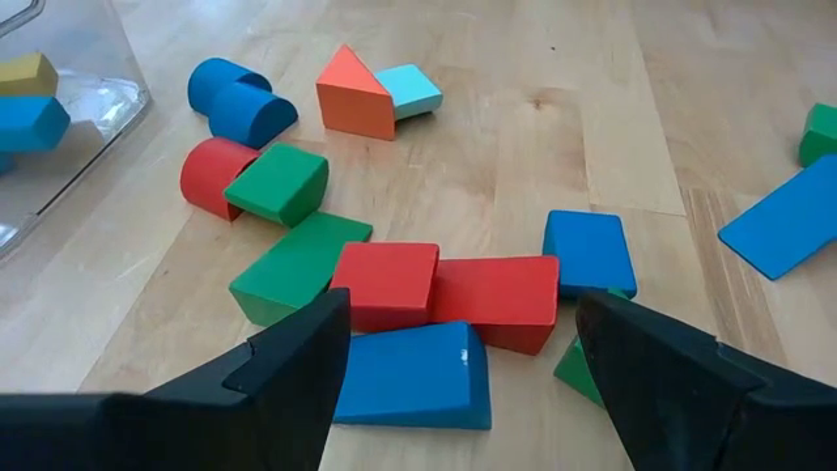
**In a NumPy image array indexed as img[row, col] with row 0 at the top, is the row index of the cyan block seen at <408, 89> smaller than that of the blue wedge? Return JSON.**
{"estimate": "yes"}

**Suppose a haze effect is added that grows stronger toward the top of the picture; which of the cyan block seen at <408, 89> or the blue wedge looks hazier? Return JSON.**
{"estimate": "the cyan block"}

